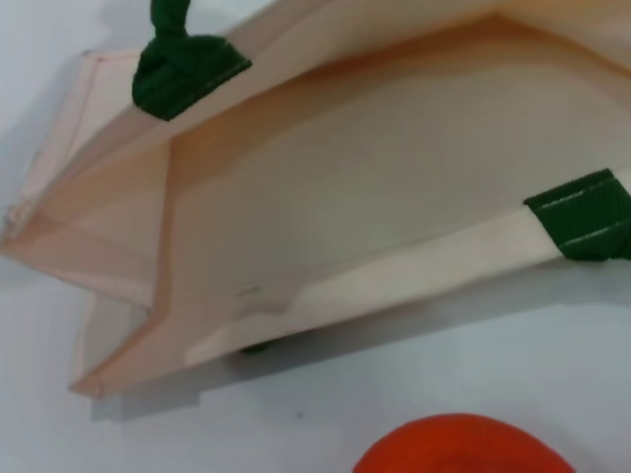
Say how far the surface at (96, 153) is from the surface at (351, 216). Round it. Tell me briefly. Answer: 13 cm or so.
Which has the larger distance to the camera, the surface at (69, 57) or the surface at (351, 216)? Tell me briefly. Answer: The farther one is the surface at (69, 57).
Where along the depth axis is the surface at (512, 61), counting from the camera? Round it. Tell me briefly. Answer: I'd say 34 cm.
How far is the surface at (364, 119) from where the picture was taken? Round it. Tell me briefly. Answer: Estimated at 34 cm.
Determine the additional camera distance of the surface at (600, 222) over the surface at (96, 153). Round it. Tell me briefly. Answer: About 4 cm.
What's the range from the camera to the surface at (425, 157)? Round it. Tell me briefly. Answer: The camera is 31 cm from the surface at (425, 157).
